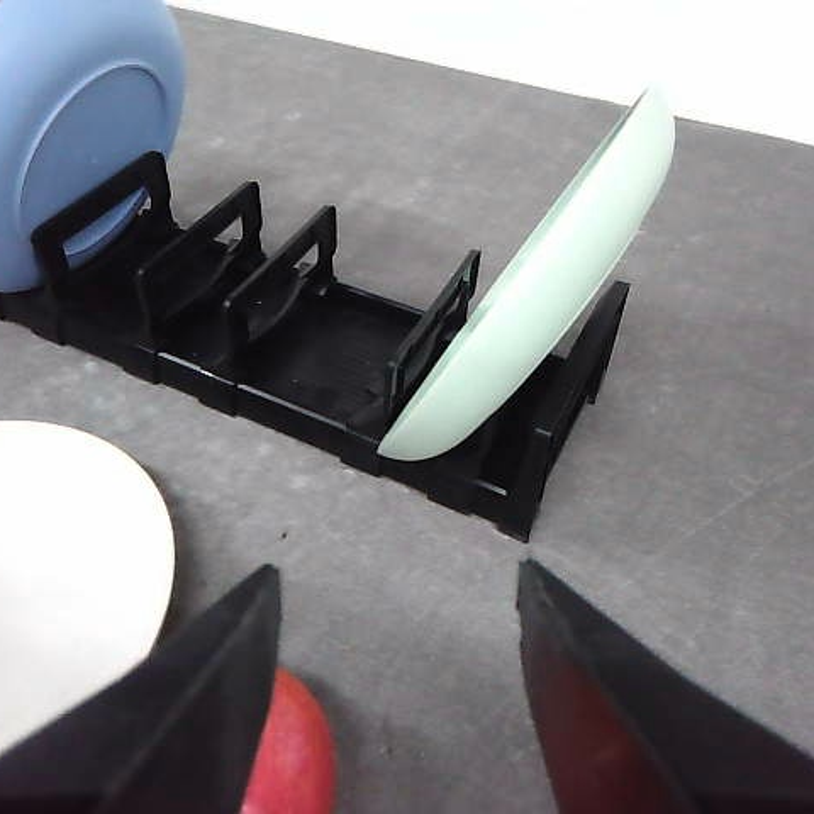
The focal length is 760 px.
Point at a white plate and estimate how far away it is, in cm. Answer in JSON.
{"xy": [540, 295], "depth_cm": 26.2}
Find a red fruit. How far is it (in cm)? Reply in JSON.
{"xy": [290, 780], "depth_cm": 24.2}
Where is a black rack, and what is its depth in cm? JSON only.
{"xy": [275, 343], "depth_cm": 45.6}
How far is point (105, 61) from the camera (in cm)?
38.2
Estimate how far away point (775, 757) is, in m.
0.072
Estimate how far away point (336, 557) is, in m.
0.367
